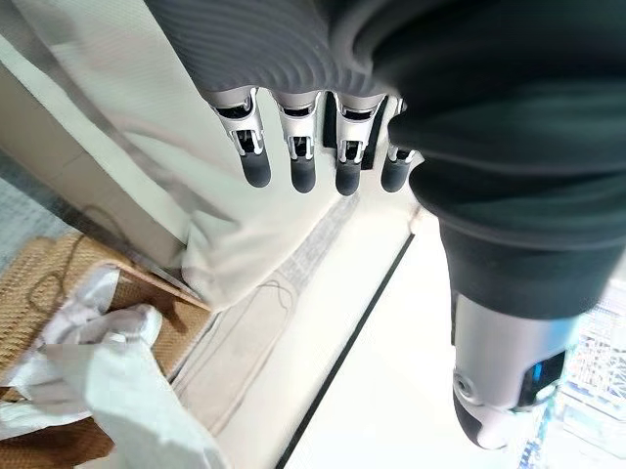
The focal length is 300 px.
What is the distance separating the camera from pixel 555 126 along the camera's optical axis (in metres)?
0.042

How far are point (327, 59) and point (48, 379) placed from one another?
642 mm

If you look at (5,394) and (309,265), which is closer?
(5,394)

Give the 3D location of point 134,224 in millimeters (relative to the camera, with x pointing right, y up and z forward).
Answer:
(-277, 39, 458)

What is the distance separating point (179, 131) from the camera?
0.332m

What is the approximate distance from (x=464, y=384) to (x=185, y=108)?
1.114 ft

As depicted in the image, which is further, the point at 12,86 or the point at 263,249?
the point at 263,249

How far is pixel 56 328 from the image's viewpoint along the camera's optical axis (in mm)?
460

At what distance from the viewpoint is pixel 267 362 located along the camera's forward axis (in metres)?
1.352

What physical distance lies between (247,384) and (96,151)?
1.143 m

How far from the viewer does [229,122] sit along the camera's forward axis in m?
0.125

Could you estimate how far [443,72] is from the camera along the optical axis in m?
0.050

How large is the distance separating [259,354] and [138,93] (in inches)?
44.91

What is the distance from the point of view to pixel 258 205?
43.2cm

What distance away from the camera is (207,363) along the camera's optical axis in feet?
3.398

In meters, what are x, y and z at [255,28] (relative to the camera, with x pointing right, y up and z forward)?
(-0.014, 0.048, 0.066)

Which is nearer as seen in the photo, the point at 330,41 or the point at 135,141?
the point at 330,41
